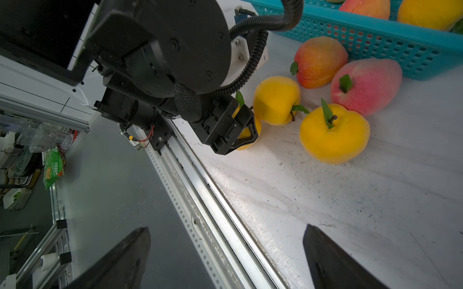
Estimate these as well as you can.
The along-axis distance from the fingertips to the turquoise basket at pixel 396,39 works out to 15 cm.
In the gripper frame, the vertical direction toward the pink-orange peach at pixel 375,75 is up.
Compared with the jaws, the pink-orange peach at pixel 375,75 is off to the right.
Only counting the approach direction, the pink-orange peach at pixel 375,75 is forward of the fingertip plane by 15 cm.
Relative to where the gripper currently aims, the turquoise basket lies 19 cm to the right and 11 cm up.
